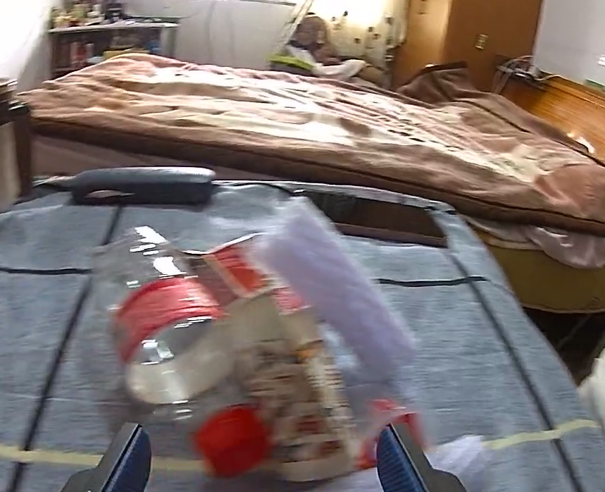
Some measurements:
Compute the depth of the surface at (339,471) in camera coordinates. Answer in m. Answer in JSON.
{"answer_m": 0.156}
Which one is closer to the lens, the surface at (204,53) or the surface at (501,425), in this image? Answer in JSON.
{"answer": "surface at (501,425)"}
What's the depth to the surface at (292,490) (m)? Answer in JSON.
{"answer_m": 0.175}
